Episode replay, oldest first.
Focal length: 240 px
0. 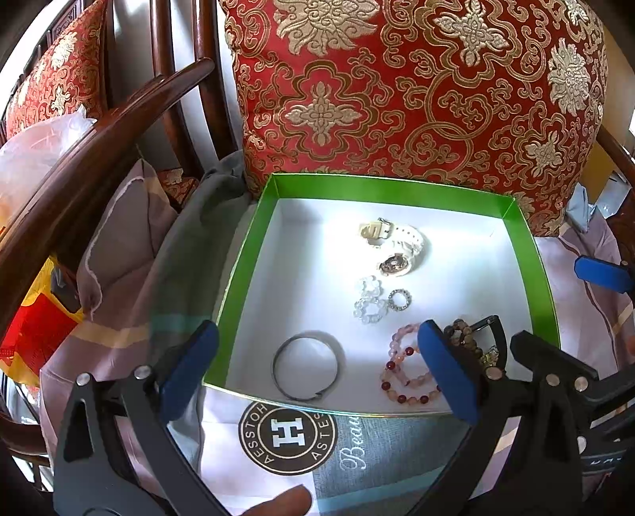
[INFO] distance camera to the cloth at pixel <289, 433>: 16 cm
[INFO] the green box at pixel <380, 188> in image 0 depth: 23 cm
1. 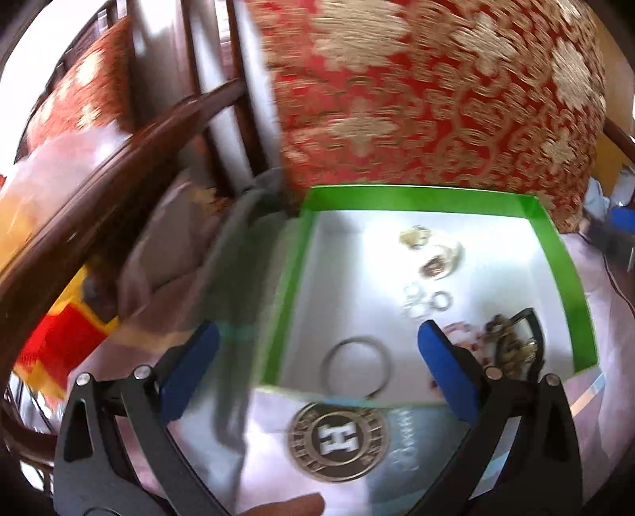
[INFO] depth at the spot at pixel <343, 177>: 24 cm
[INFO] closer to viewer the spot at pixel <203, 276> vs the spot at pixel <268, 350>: the spot at pixel <268, 350>
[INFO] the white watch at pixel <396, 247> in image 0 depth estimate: 21 cm
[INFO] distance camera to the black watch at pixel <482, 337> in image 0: 19 cm
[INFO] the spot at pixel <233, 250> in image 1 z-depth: 21 cm
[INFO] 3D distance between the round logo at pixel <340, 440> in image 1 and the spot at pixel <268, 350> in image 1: 10 cm
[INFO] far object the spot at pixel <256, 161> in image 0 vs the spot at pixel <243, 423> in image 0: the spot at pixel <256, 161> in image 0
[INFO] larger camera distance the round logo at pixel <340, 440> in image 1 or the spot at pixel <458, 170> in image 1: the spot at pixel <458, 170> in image 1
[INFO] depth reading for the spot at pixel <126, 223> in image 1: 13 cm
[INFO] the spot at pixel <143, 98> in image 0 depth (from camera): 15 cm
